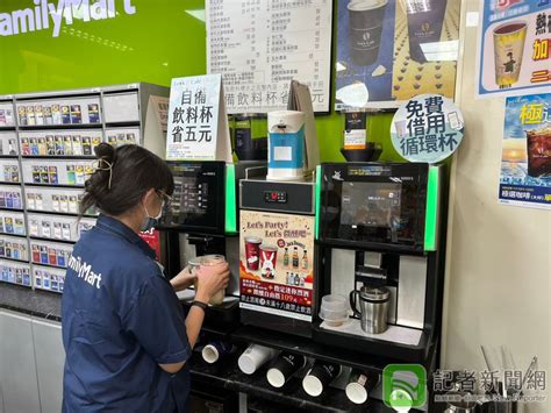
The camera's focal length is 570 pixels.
[INFO] the drink menu poster near (x=277, y=263) camera distance (m): 1.88
[INFO] the banner with chinese text near (x=527, y=152) depth (m): 1.74
[INFO] depth reading for the paper coffee cup near (x=255, y=357) (m): 1.90
[INFO] the drip tray near (x=377, y=342) observed depth (m): 1.74
